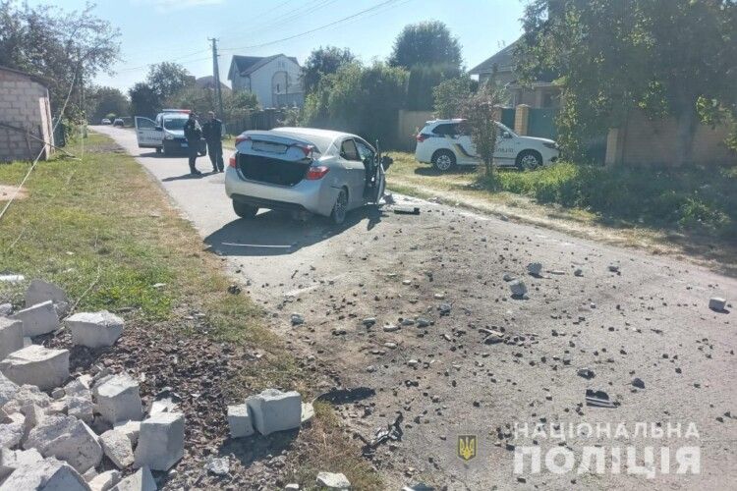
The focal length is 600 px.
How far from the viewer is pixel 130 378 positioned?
12.9ft

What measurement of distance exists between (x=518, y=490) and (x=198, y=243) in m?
6.48

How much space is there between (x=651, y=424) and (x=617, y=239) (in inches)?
258

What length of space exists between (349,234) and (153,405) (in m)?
5.71

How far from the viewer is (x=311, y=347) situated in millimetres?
5020

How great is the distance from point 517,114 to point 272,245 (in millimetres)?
17523

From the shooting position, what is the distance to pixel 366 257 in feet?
25.6

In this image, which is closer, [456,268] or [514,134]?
[456,268]

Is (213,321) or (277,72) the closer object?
(213,321)

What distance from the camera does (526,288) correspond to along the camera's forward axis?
255 inches

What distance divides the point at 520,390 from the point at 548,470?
3.04 feet

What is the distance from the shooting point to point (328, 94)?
32.2 m

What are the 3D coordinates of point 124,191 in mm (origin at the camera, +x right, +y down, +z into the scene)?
(-5577, -1223, 13727)

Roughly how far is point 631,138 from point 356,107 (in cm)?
1613

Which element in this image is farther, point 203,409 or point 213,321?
point 213,321

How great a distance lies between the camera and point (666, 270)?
7.73 m

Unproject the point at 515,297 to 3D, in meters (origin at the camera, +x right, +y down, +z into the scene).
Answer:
(1.53, 0.54, 6.27)

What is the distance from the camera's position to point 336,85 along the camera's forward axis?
102 feet

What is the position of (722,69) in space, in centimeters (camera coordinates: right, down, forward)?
(793, -395, 1346)

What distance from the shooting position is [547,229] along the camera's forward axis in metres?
10.7

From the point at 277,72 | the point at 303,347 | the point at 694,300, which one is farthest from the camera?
the point at 277,72

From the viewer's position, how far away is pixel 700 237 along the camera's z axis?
10.1 m

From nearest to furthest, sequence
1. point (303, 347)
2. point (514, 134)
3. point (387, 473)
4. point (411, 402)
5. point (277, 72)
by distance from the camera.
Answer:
point (387, 473) < point (411, 402) < point (303, 347) < point (514, 134) < point (277, 72)
